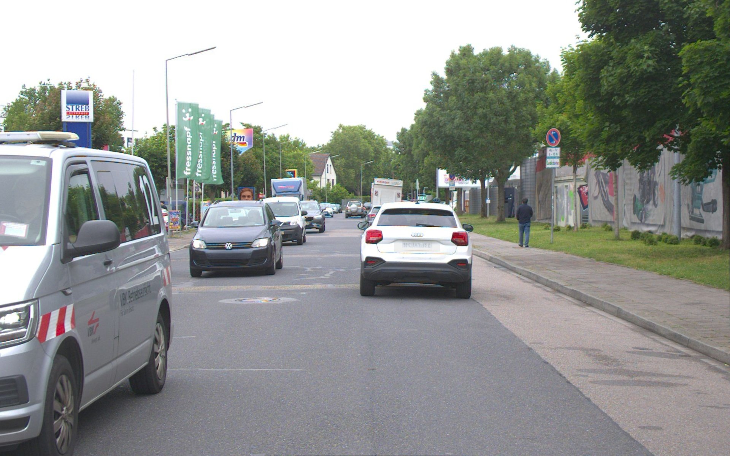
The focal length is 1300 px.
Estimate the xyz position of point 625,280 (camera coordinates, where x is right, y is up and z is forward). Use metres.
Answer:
(4.89, -1.06, 24.28)

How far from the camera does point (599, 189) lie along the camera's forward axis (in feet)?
219

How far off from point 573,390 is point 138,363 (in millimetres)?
3829

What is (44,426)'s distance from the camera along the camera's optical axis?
7.08 meters

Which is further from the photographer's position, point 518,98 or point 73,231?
point 518,98

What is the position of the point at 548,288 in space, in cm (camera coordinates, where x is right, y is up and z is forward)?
(354, -124, 2483)

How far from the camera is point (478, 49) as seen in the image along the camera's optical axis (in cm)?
7676

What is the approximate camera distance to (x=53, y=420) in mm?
7102

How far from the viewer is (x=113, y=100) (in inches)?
2193

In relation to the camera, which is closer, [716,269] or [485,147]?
[716,269]

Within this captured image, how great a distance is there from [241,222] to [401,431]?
20.6 m

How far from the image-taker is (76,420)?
24.0 feet

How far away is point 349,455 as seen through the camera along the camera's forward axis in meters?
7.94

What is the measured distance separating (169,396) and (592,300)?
12.7 m

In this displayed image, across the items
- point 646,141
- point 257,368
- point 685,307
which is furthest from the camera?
point 646,141

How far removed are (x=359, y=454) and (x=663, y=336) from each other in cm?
930

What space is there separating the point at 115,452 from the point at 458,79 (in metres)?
70.2

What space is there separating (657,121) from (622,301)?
12.5 metres

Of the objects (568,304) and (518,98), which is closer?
(568,304)

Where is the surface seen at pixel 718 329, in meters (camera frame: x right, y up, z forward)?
(4.30, -1.28, 15.77)

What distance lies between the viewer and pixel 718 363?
1351 cm

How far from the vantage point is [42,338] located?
7.13 metres

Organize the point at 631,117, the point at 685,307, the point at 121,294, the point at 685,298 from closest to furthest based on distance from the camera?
the point at 121,294
the point at 685,307
the point at 685,298
the point at 631,117
